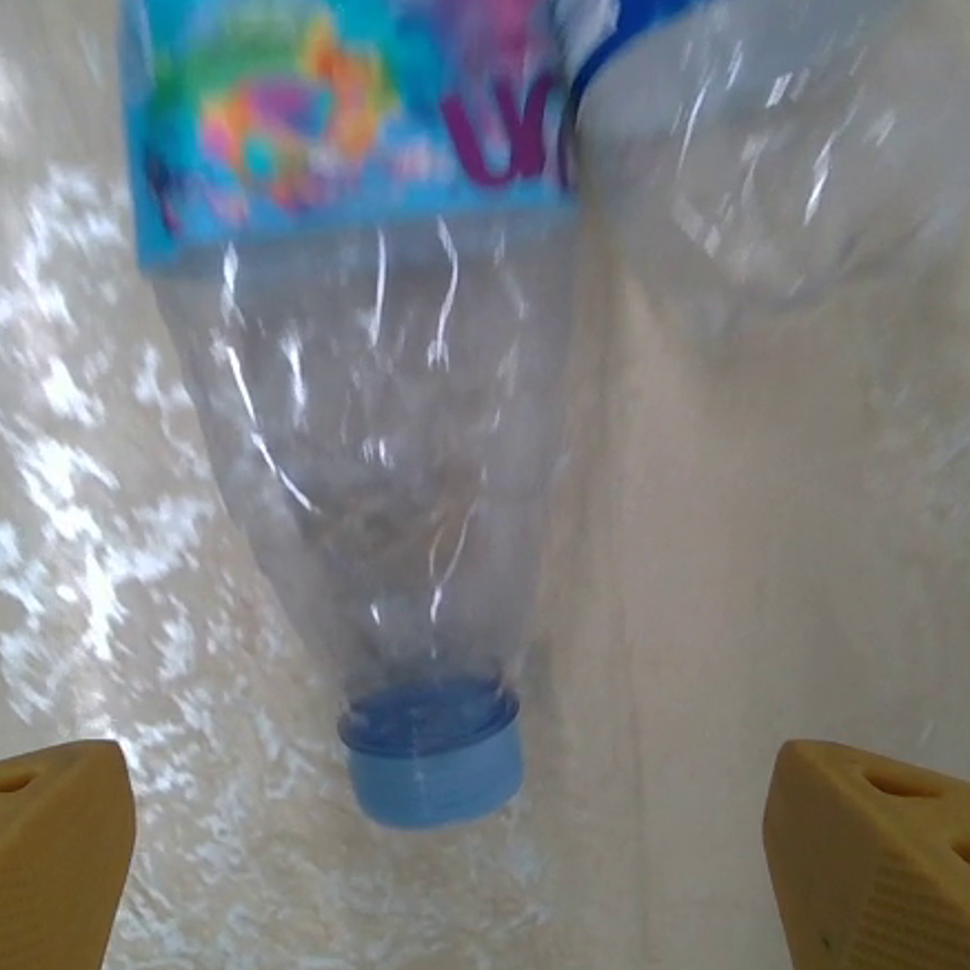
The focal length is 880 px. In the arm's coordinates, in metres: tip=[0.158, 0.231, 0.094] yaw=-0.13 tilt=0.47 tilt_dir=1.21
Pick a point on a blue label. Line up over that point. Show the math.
Blue label: pixel (331, 92)
Going straight down, the gripper lands at: (409, 648)
Offset right in the picture: about -0.013 m
Offset up in the picture: about 0.087 m
Picture right, in the arm's axes = (cos(yaw), sin(yaw)) = (cos(-0.13), sin(-0.13)) = (0.992, -0.130)
Picture up, in the arm's axes = (-sin(yaw), cos(yaw)) = (0.130, 0.992)
Move = offset right * picture right + offset up * picture up = -0.013 * (0.992, -0.130) + 0.087 * (0.130, 0.992) = (-0.002, 0.088) m
Goal = tip + move = (0.158, 0.231) + (-0.002, 0.088) = (0.156, 0.319) m
Distance to move = sqrt((-0.002)^2 + 0.088^2) = 0.088 m
Lined up to begin with (within 0.02 m)? 0.088 >= 0.02, so no
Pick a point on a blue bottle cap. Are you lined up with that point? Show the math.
Blue bottle cap: pixel (436, 746)
Going straight down, the gripper lands at: (409, 648)
Offset right in the picture: about 0.004 m
Offset up in the picture: about -0.014 m
Picture right, in the arm's axes = (cos(yaw), sin(yaw)) = (cos(-0.13), sin(-0.13)) = (0.992, -0.130)
Picture up, in the arm's axes = (-sin(yaw), cos(yaw)) = (0.130, 0.992)
Move = offset right * picture right + offset up * picture up = 0.004 * (0.992, -0.130) + (-0.014) * (0.130, 0.992) = (0.002, -0.014) m
Goal = tip + move = (0.158, 0.231) + (0.002, -0.014) = (0.160, 0.217) m
Distance to move = sqrt(0.002^2 + (-0.014)^2) = 0.014 m
Lined up (within 0.02 m)? 0.014 < 0.02, so yes
